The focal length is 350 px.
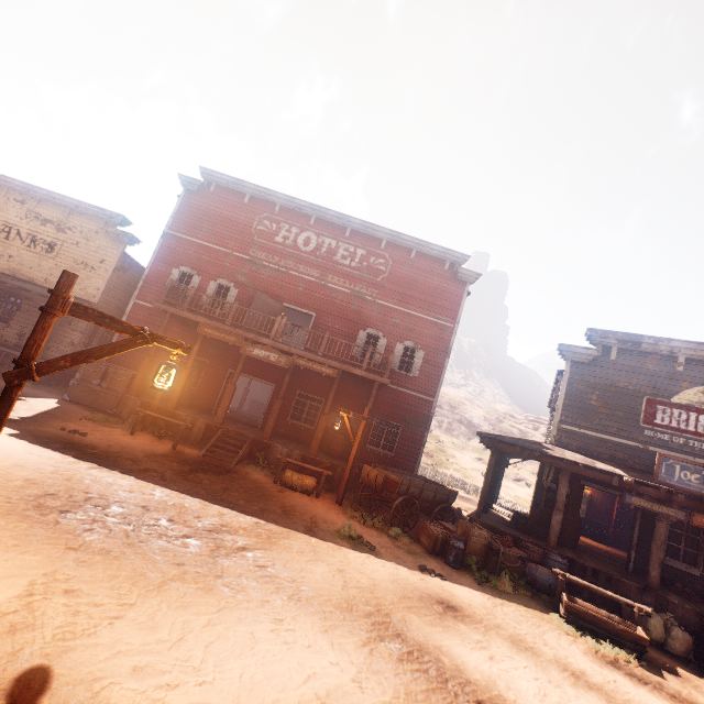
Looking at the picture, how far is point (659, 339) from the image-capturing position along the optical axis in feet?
41.0

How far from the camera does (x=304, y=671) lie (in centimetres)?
397

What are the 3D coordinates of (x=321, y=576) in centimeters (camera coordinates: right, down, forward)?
(-55, 406, 636)

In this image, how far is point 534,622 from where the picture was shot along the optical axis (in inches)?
294

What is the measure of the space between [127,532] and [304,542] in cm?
348

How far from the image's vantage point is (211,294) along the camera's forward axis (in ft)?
58.4

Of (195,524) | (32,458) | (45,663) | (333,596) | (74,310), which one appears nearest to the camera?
(45,663)

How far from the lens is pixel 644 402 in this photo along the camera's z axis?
1238 centimetres

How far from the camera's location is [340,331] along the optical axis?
17938 mm

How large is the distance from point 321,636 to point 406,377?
44.7 ft

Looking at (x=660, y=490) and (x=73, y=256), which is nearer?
(x=660, y=490)

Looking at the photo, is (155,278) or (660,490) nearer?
(660,490)

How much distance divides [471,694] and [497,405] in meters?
69.2

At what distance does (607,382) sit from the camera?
13.0m

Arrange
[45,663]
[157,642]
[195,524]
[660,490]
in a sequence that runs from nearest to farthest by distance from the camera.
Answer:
[45,663] → [157,642] → [195,524] → [660,490]

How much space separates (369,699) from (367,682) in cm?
25

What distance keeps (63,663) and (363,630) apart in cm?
362

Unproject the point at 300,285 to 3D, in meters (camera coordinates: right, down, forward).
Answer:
(-2.65, -3.45, 18.23)

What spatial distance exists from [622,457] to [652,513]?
1.81 m

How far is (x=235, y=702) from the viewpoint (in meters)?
3.30

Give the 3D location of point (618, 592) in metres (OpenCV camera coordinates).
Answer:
(7.42, 6.69, 9.80)

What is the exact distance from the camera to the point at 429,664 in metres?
4.85
